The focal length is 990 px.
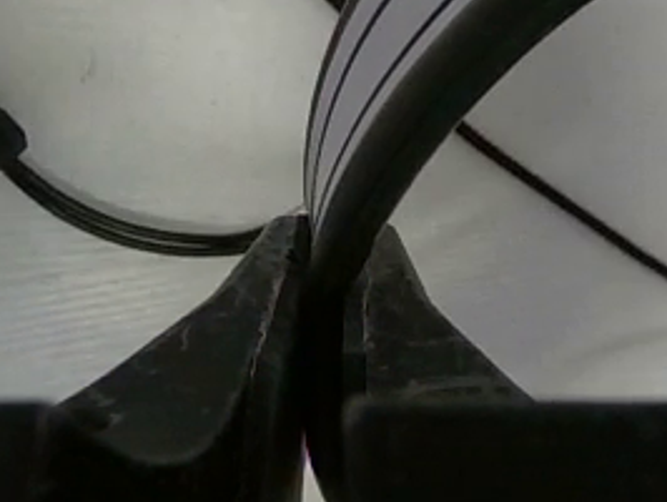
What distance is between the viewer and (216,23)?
0.266 m

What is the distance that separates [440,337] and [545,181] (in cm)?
22.4

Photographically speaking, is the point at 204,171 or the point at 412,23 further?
the point at 204,171

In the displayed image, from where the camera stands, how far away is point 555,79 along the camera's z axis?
11.94 inches

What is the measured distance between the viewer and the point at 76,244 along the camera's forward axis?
27.1 centimetres

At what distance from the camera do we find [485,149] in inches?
11.81

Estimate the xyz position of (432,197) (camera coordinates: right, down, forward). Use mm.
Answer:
(31, -17, 301)

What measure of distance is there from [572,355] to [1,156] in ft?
0.631

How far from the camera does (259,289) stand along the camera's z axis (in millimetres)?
113

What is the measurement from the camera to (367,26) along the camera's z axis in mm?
128

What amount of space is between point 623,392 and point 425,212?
103 millimetres

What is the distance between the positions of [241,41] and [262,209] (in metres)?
0.048

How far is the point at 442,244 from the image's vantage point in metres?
0.306

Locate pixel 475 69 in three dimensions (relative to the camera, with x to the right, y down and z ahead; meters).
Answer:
(0.014, -0.018, 0.098)

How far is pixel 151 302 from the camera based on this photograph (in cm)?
28.2

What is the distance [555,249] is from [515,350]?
0.116 feet

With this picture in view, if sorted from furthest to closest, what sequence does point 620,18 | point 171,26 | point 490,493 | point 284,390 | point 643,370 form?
point 643,370 → point 620,18 → point 171,26 → point 284,390 → point 490,493

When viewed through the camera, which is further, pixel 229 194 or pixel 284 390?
pixel 229 194

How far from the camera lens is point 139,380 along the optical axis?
89 millimetres

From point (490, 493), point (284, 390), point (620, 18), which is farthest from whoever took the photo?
point (620, 18)

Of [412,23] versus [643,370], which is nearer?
[412,23]

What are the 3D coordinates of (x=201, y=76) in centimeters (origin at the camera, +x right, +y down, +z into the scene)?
(-3.6, -4.8, 26.9)
